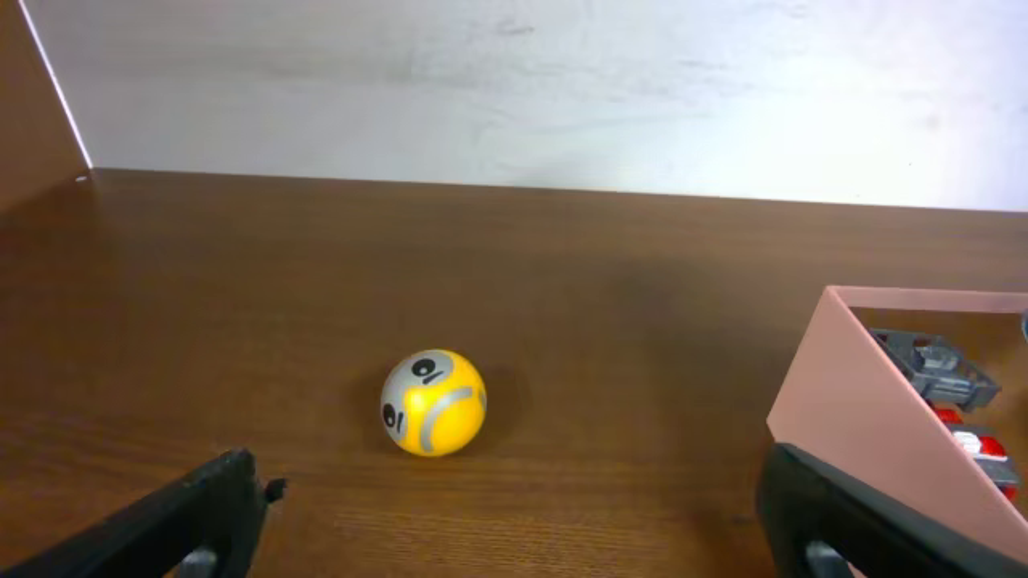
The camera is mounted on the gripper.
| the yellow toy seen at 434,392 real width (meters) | 0.057 |
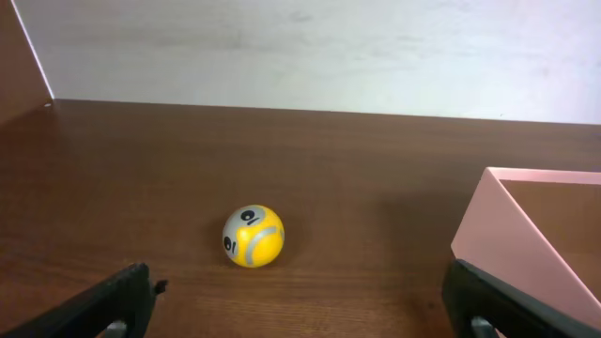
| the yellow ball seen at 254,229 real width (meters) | 0.057 |
